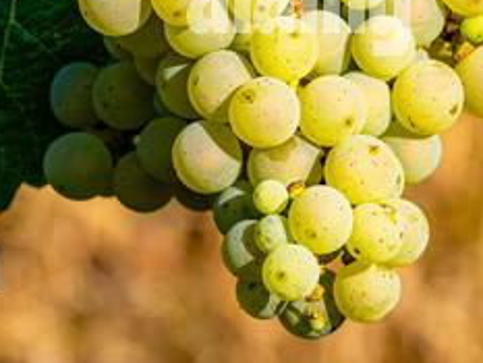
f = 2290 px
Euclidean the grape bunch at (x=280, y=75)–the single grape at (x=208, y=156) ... 0.02 meters.
